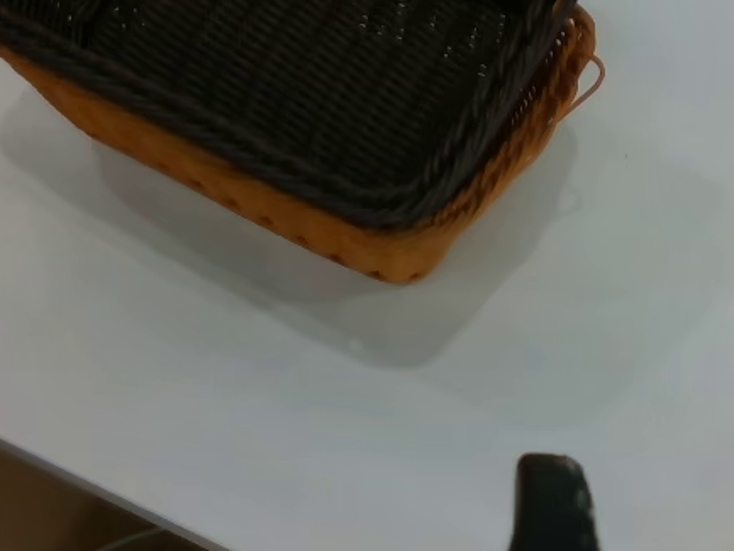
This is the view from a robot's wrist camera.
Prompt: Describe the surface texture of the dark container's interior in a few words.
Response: Woven, with ridged rows

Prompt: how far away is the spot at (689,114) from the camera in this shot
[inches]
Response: 24.4

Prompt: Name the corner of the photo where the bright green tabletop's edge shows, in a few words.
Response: Bottom left, but the tabletop is white

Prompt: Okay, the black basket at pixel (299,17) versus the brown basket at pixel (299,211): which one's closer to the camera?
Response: brown basket

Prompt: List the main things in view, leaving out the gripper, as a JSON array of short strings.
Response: ["black basket", "orange-brown basket", "white tabletop"]

